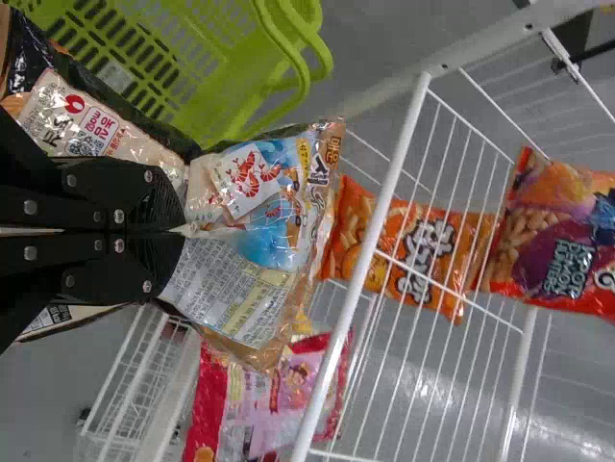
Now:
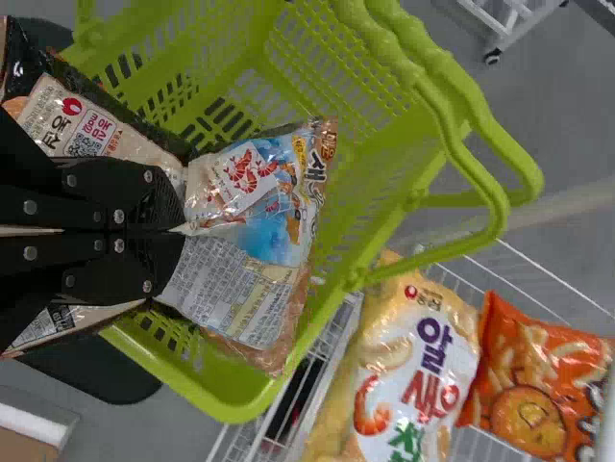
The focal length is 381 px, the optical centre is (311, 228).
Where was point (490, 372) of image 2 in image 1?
[341, 235]
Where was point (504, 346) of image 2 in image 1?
[352, 214]
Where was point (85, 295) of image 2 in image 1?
on the gripper
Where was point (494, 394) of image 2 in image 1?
[344, 250]
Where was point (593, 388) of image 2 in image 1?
[407, 238]
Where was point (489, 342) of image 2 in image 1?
[342, 212]
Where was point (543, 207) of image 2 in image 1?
[368, 96]
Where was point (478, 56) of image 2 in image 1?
out of view
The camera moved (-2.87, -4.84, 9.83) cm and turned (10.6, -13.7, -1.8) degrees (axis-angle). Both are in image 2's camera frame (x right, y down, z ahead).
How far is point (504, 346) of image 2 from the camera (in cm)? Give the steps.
In image 1: (352, 214)
Lens distortion: small
With the camera's turn undone = (352, 214) rotated by (-10.6, 13.7, 1.8) degrees = (449, 289)
Disparity in y = 289 − 346 = -57 px
Pixels from centre = 289 − 228 = 61 px
Depth = (focal length × move down − pixels from centre × move ahead) / disparity = (381 × (-4.84) − 61 × 9.83) / (-57) = (-1844.04 − 599.63) / (-57) = -2443.67 / (-57) = 42.9 cm
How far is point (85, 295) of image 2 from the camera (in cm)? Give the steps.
In image 1: it moves with the camera, so can't triangulate
Depth by eye ≈ 11.3 cm
